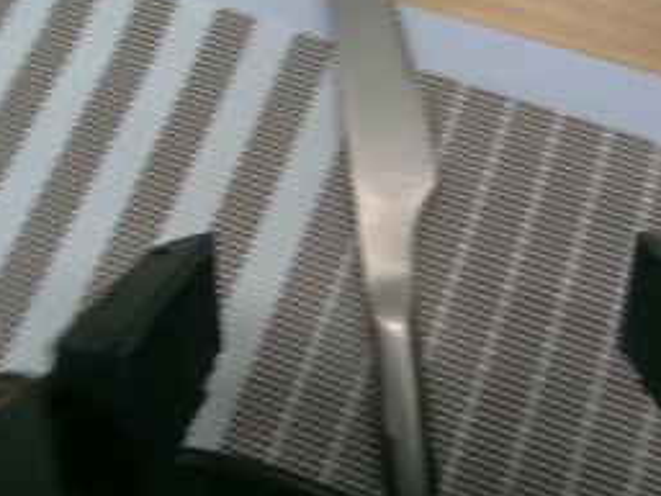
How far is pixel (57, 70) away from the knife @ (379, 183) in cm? 9.3cm
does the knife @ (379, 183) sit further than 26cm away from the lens No
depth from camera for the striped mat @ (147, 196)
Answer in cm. 14.4cm
